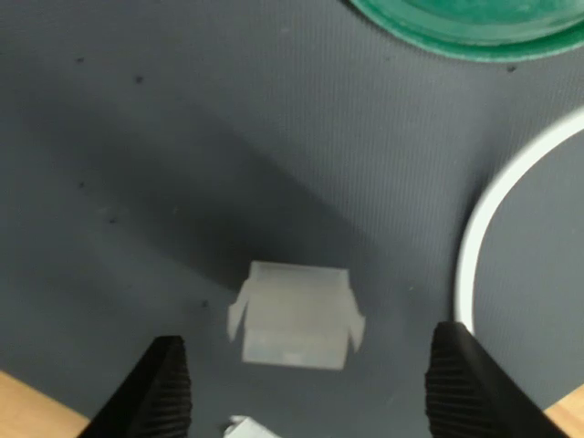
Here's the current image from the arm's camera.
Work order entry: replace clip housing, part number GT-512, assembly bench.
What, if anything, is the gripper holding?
Nothing; its fingers are open
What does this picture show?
A small pale plastic piece with side clips lies on a dark grey surface between two black gripper fingers, with part of a green round object and a white ring nearby.
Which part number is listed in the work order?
GT-512
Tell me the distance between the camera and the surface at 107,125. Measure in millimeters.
127 mm
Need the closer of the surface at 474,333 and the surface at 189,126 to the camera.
The surface at 189,126
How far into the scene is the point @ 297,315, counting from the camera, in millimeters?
124 mm
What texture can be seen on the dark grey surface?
It has fine parallel ridges or lines, with a few dark specks scattered on it.
